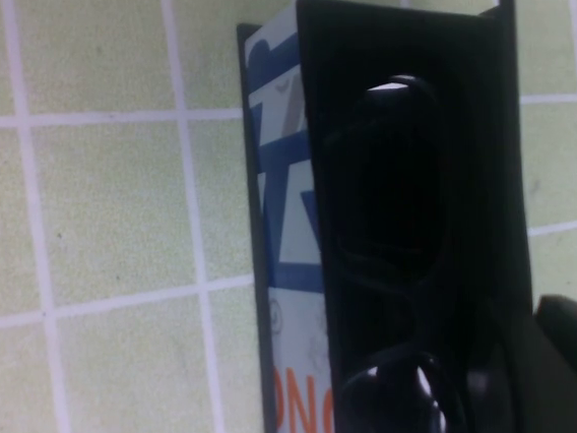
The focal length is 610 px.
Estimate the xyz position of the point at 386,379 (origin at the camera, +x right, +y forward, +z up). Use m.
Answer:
(0.025, 0.156, -0.041)

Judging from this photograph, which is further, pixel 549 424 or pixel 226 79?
pixel 226 79

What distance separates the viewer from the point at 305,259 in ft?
0.489

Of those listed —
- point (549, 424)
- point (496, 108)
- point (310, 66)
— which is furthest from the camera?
point (496, 108)

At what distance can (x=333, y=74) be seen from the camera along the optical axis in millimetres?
155

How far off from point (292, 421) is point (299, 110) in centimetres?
8.1

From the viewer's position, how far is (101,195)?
0.532 ft

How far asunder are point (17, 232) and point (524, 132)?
172 millimetres

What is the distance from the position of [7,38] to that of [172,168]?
1.99 inches

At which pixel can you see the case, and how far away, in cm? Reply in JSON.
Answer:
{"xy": [282, 281], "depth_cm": 16.2}

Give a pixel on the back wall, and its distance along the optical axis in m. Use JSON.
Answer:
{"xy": [486, 160], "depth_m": 0.169}

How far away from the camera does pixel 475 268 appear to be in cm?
16.6

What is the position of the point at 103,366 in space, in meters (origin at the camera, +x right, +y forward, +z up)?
(-0.048, 0.161, -0.039)

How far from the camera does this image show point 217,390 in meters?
0.175

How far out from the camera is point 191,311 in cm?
17.2

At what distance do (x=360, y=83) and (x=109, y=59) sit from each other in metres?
0.066

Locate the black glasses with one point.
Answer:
[383,190]

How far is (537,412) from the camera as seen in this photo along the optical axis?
0.071m

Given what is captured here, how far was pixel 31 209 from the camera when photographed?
155mm

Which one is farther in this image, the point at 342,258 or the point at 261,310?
the point at 261,310
